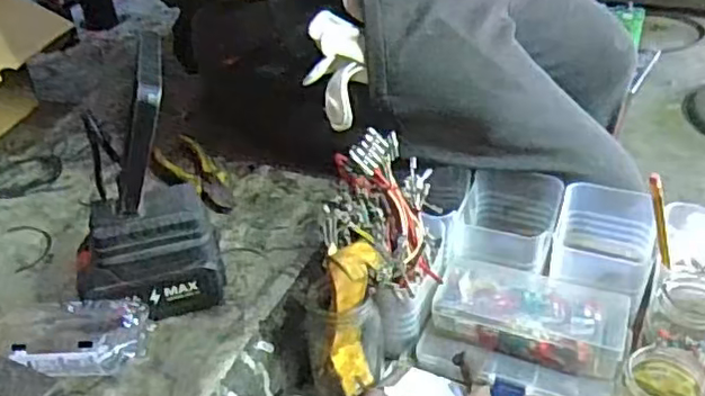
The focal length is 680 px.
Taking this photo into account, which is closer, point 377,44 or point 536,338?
point 536,338

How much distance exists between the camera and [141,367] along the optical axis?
0.53 meters

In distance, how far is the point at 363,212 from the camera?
0.60 meters

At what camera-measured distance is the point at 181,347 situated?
1.807 feet

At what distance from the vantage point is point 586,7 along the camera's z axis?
88.2cm

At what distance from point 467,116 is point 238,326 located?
0.959ft

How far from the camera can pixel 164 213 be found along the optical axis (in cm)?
53.6

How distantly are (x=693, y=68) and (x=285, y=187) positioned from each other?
1.67 metres

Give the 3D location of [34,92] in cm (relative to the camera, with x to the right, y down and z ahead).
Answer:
(-41.1, -13.6, 87.9)

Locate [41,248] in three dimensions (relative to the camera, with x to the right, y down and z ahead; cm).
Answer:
(-30.3, 4.9, 66.1)

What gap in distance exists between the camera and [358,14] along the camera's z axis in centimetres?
63.3

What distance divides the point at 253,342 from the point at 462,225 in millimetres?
233

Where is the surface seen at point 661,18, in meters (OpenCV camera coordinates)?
(1.006, -0.585, 2.213)

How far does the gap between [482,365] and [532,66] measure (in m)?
0.32

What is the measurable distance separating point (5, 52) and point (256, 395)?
471mm

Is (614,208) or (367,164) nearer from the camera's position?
(367,164)

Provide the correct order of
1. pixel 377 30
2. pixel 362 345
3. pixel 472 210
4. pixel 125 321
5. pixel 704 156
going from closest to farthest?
pixel 125 321 → pixel 362 345 → pixel 377 30 → pixel 472 210 → pixel 704 156

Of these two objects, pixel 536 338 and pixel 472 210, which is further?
pixel 472 210

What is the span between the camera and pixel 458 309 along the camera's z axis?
0.59 metres

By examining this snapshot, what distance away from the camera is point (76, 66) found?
96.4cm

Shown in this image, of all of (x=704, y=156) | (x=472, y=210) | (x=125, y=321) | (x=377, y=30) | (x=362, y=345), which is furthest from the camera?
(x=704, y=156)

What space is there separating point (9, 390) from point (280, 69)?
425 millimetres

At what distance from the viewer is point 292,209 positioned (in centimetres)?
69.0
